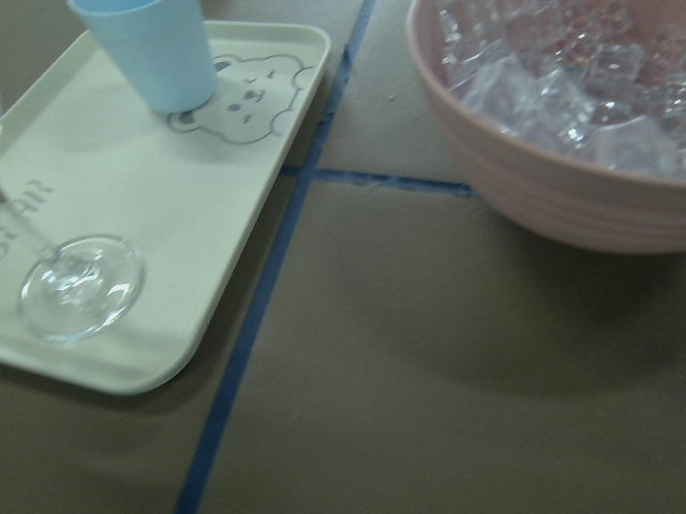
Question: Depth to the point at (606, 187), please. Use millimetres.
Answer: 168 mm.

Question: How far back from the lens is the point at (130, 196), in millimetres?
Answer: 321 mm.

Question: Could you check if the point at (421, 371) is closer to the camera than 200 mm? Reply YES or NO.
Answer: NO.

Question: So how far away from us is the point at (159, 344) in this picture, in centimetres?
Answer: 25.9 cm.

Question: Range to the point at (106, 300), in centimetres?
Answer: 27.6 cm.

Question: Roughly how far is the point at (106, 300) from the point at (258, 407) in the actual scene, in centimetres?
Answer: 11.1 cm.

